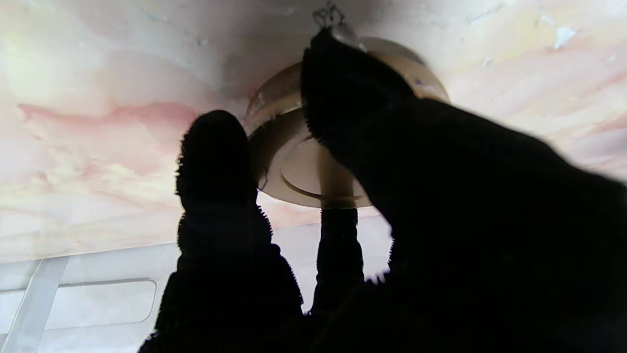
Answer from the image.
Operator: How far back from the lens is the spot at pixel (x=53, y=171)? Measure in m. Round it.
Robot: About 0.14m
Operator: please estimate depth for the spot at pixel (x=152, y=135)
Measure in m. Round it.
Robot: About 0.12m
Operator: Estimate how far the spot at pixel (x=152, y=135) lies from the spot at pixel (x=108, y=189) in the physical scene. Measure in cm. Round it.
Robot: About 8cm
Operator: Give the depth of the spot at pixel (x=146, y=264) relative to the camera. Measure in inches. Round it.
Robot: About 13in
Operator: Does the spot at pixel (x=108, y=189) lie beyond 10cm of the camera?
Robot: Yes
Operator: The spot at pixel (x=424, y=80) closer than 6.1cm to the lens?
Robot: No
